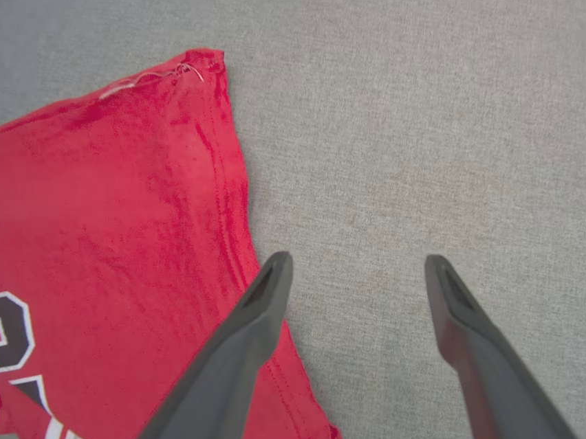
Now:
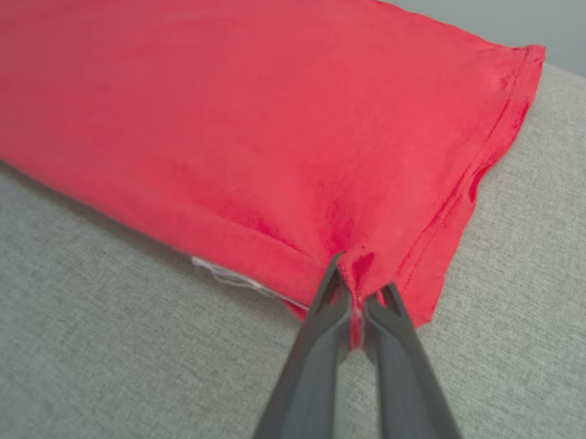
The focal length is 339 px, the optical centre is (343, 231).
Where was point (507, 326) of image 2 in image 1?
[336, 188]
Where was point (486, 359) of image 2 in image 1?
[322, 215]
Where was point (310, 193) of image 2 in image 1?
[162, 132]
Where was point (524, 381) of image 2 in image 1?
[351, 222]
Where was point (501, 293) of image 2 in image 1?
[330, 165]
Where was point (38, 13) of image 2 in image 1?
out of view
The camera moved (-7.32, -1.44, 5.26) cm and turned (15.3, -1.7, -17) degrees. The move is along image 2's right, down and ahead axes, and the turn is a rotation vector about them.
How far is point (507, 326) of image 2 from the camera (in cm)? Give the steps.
Match in image 1: (336, 188)
Lens distortion: small
Without the rotation = (336, 188) rotated by (-15.3, 1.7, 17) degrees = (345, 279)
Disparity in x = 345 − 507 = -162 px
Pixels from centre = 345 − 343 = 2 px
Depth = (focal length × move right − pixels from centre × move ahead) ÷ disparity = (339 × (-7.32) − 2 × 5.26) ÷ (-162) = (-2481.48 − 10.52) ÷ (-162) = -2492 ÷ (-162) = 15.4 cm
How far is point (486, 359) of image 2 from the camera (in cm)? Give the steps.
Match in image 1: (322, 215)
Lens distortion: small
Without the rotation = (322, 215) rotated by (-15.3, 1.7, 17) degrees = (324, 301)
Disparity in x = 324 − 486 = -162 px
Pixels from centre = 324 − 343 = -19 px
Depth = (focal length × move right − pixels from centre × move ahead) ÷ disparity = (339 × (-7.32) − (-19) × 5.26) ÷ (-162) = (-2481.48 − (-99.94)) ÷ (-162) = -2381.54 ÷ (-162) = 14.7 cm
